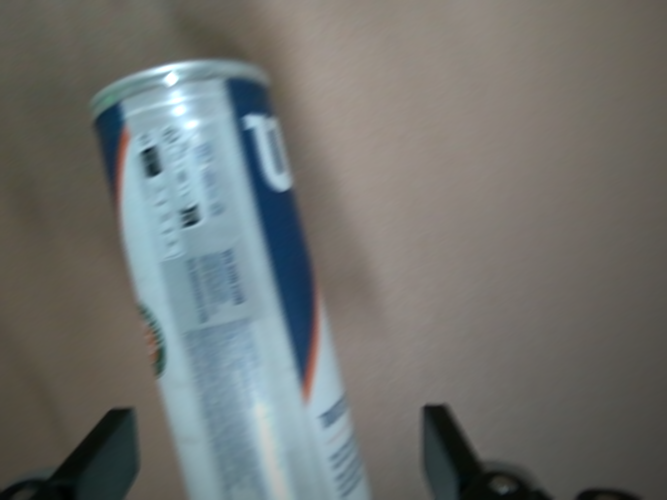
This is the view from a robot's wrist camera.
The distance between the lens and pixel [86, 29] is 9.3 in.
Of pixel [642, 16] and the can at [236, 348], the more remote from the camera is pixel [642, 16].
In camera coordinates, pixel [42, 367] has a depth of 9.4 in.
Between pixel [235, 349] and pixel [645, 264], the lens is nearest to pixel [235, 349].
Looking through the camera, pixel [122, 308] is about 9.5 in away.
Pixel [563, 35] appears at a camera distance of 9.8 in.
